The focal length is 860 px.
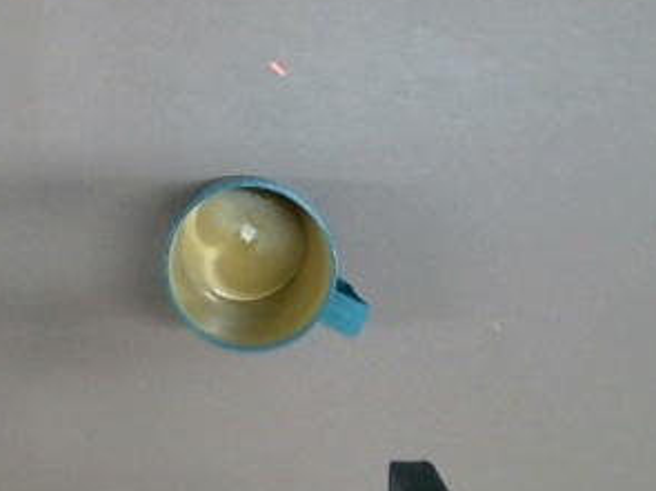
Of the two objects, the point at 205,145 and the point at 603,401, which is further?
the point at 603,401

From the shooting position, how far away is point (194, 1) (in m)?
0.48

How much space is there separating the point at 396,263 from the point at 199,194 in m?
0.12

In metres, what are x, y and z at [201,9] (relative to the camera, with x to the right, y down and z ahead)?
(-0.072, -0.135, 0.479)

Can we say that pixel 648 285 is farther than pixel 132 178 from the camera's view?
Yes

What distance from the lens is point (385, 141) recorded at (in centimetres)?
50.2

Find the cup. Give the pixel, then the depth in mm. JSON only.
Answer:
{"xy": [247, 265], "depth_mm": 489}

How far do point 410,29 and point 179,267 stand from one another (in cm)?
18.8

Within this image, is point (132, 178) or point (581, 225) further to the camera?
point (581, 225)

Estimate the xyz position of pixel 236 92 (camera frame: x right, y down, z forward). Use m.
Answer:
(-0.053, -0.088, 0.488)

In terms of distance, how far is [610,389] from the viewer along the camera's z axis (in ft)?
1.77

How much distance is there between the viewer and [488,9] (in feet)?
1.63

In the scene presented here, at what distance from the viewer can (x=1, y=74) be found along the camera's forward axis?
470 millimetres

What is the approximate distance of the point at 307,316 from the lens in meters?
0.46

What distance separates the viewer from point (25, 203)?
1.584 feet

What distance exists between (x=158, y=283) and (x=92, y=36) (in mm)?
149

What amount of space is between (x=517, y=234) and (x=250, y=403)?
18.3cm

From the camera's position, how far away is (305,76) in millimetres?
491
